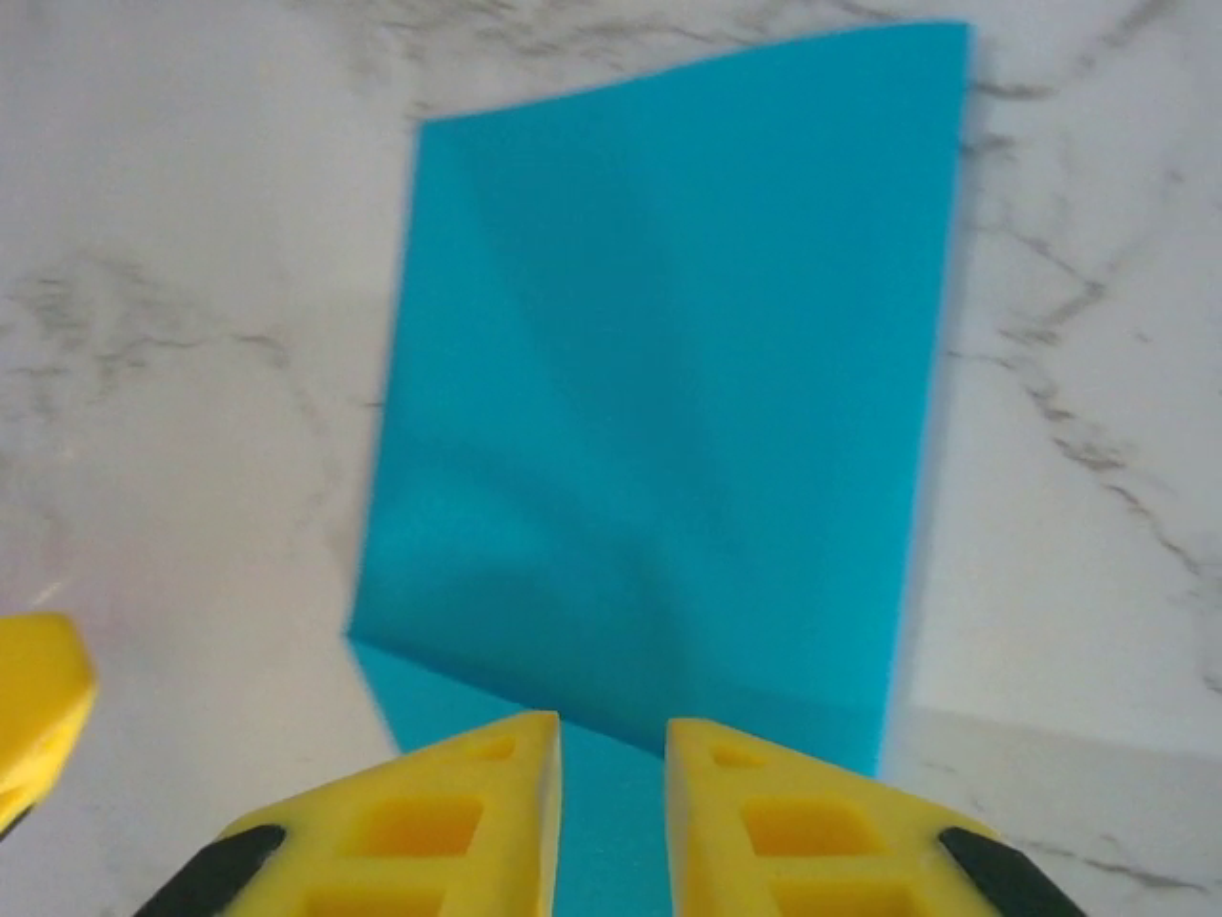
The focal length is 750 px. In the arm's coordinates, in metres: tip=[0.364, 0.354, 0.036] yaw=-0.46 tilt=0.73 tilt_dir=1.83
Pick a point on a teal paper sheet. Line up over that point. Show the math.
Teal paper sheet: pixel (663, 352)
Where the gripper would land: (683, 723)
Gap right in the image ≈ -0.002 m
Gap up in the image ≈ 0.055 m
Image right, in the arm's axes = (cos(yaw), sin(yaw)) = (cos(-0.46), sin(-0.46)) = (0.896, -0.444)
Image up, in the arm's axes = (-sin(yaw), cos(yaw)) = (0.444, 0.896)
Move = gap right × image right + gap up × image up = -0.002 × (0.896, -0.444) + 0.055 × (0.444, 0.896) = (0.023, 0.050) m
New position = tip + move = (0.364, 0.354) + (0.023, 0.050) = (0.387, 0.404) m
Length of the move = √(0.023² + 0.050²) = 0.055 m
Lined up to begin with (within 0.02 m)? 0.055 ≥ 0.02, so no
